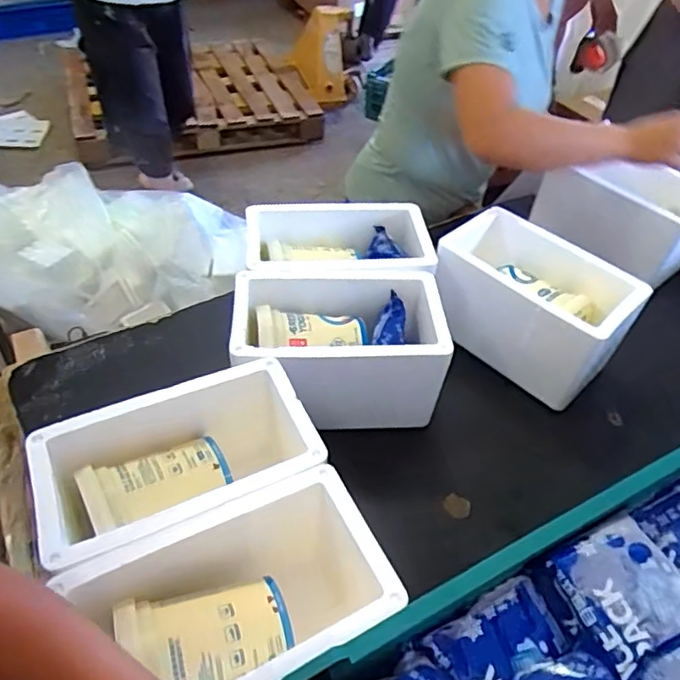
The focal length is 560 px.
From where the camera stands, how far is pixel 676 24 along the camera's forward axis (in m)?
1.369

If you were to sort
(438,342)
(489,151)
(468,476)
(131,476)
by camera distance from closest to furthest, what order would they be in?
(131,476) → (438,342) → (468,476) → (489,151)

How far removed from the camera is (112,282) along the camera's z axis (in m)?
1.783

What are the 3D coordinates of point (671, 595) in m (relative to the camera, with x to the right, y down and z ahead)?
(0.271, 0.208, 0.459)

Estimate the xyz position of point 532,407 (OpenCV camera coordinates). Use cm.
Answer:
(27.4, 9.6, 79.8)

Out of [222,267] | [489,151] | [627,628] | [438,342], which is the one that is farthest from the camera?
[222,267]

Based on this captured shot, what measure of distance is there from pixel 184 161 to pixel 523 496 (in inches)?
90.55

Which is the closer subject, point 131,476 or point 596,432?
point 131,476

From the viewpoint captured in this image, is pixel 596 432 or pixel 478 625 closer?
pixel 478 625

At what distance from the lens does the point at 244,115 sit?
2.623 meters

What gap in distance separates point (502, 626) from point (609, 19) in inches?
71.47

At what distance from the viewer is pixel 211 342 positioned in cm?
78.6

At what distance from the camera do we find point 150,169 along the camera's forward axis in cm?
220.3

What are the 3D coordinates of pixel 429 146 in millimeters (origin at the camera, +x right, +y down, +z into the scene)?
(165, -358, 1039)

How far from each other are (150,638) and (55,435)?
0.682 ft

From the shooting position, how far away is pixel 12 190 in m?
1.857

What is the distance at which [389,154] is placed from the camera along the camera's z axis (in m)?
1.081

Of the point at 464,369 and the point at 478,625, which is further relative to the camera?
the point at 464,369

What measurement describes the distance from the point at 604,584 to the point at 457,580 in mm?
122

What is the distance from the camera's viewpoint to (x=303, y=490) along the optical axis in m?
0.513

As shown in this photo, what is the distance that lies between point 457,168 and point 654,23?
0.809m

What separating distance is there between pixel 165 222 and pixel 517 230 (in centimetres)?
122.1

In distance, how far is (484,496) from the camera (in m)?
0.695
